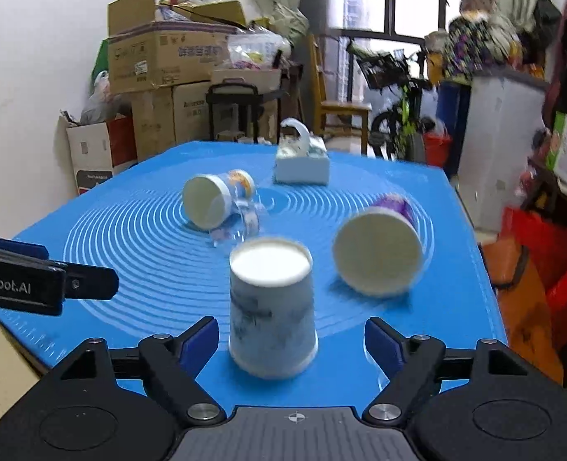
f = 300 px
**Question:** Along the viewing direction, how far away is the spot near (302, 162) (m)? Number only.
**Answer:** 0.505

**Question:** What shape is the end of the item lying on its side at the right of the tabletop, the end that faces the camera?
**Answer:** The end facing the camera is round.

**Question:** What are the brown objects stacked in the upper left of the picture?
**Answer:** They are cardboard boxes.

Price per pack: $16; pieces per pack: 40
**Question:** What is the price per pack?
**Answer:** The price per pack is $16.

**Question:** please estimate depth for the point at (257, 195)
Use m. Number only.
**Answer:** 0.478

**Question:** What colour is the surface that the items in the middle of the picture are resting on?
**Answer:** Blue

